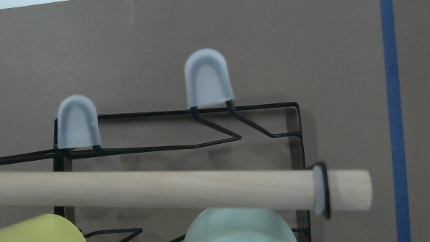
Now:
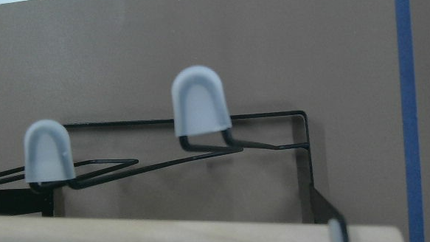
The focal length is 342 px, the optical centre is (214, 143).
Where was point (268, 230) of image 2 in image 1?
[265, 174]
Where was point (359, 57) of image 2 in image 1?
[348, 54]
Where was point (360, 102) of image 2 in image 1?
[349, 94]
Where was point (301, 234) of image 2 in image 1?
[291, 176]
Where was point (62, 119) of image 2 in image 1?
hidden
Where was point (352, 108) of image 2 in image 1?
[342, 100]
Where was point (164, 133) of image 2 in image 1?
[169, 125]
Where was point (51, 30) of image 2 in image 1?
[66, 31]
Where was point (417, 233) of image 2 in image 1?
[402, 213]
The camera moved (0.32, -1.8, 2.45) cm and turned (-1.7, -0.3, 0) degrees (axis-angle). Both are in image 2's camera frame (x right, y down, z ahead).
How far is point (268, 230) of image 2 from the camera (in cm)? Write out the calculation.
In image 1: (265, 174)
Lens distortion: small
With the camera's turn undone = (265, 174) rotated by (1.7, 0.3, 0) degrees = (267, 164)
Disparity in y = 164 - 230 = -66 px
Pixels from centre = 164 - 143 = 21 px
Depth = (focal length × move down - pixels from centre × move ahead) / disparity = (342 × (-1.8) - 21 × 2.45) / (-66) = (-615.6 - 51.45) / (-66) = -667.05 / (-66) = 10.1 cm
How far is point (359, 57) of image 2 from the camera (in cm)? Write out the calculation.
In image 1: (348, 54)
Lens distortion: small
With the camera's turn undone = (348, 54) rotated by (1.7, 0.3, 0) degrees = (351, 43)
Disparity in y = 43 - 57 = -14 px
Pixels from centre = 43 - 143 = -100 px
Depth = (focal length × move down - pixels from centre × move ahead) / disparity = (342 × (-1.8) - (-100) × 2.45) / (-14) = (-615.6 - (-245)) / (-14) = -370.6 / (-14) = 26.5 cm
